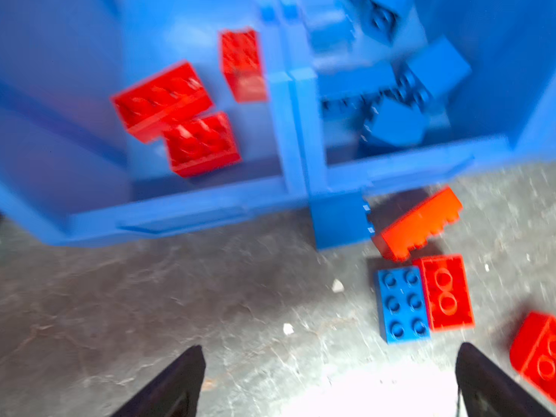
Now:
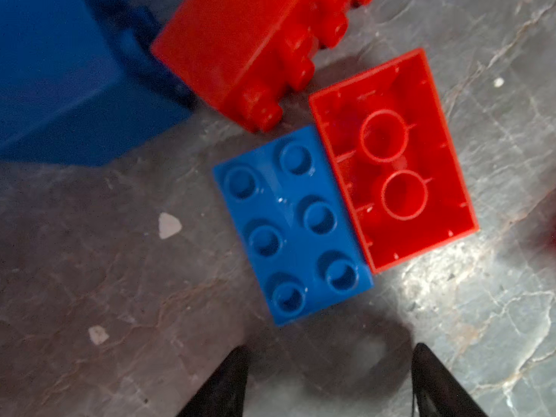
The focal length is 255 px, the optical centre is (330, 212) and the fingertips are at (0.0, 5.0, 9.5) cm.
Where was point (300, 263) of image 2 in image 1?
[405, 319]
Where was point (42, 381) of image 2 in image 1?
[252, 345]
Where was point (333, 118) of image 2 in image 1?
[422, 265]
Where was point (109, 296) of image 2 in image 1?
[300, 310]
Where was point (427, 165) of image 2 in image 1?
[457, 295]
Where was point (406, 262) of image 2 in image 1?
[444, 332]
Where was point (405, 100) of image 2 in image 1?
[452, 269]
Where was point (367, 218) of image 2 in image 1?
[430, 308]
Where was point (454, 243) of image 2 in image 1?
[464, 330]
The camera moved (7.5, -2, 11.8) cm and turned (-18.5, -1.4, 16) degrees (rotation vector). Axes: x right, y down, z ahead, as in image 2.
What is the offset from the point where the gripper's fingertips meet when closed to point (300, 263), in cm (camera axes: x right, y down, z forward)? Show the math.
In image 1: (405, 319)
Lens distortion: small
Without the rotation = (405, 319) rotated by (18.5, 1.4, -16) degrees = (421, 209)
Parallax in x = 421 - 300 = 121 px
Pixels from centre = 421 - 330 = 91 px
Depth = (focal length * move right - pixels from centre * move ahead) / parallax = (255 * 7.5 - 91 * 11.8) / 121 = (1912.5 - 1073.8) / 121 = 838.7 / 121 = 6.9 cm
Right of the camera = (x - centre x) * depth / focal length = (300 - 330) * 6.9 / 255 = -0.8 cm
Down from the camera = (y - centre y) * depth / focal length = (263 - 212) * 6.9 / 255 = 1.4 cm
From the fingertips = (right, down, depth) - fingertips = (-0.8, 1.4, 6.9) - (0.0, 5.0, 9.5) = (-0.8, -3.6, -2.6) cm
Between the fingers? no
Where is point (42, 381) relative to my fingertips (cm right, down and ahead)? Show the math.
In image 1: (252, 345)
Lens distortion: small
Without the rotation = (252, 345) rotated by (18.5, 1.4, -16) degrees = (291, 266)
Parallax in x = 291 - 42 = 249 px
Pixels from centre = 291 - 330 = -39 px
Depth = (focal length * move right - pixels from centre * move ahead) / parallax = (255 * 7.5 - (-39) * 11.8) / 249 = (1912.5 - (-460.2)) / 249 = 2372.7 / 249 = 9.5 cm
Right of the camera ≈ -10.8 cm
Down from the camera ≈ 5.9 cm
From the fingertips = (right, down, depth) - fingertips = (-10.8, 5.9, 9.5) - (0.0, 5.0, 9.5) = (-10.8, 0.9, 0.0) cm
Between the fingers? no
